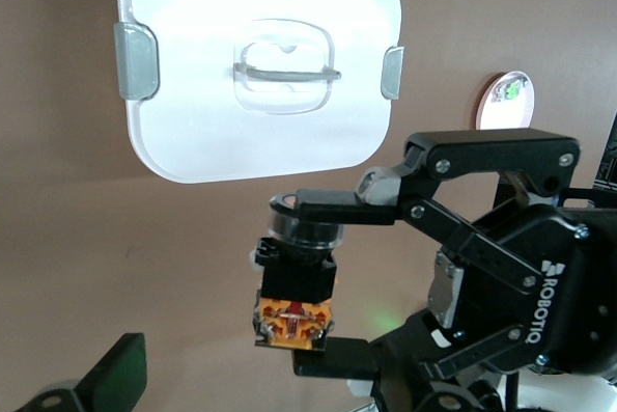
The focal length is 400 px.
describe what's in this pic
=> A black robot arm with ROBOTIS lettering is over a brown surface with a small orange and black part at its end, near a white lidded box with grey side clips and a small round white item with a green bit on it.
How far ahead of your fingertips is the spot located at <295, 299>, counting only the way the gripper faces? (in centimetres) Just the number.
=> 0.6
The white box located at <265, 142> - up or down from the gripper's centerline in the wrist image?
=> up
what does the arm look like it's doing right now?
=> It seems to be holding or handling a small orange and black part above the table.
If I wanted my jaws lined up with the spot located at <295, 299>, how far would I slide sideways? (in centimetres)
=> 1.3 right
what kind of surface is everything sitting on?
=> A plain, smooth brownish tabletop.
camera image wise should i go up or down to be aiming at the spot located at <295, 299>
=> up
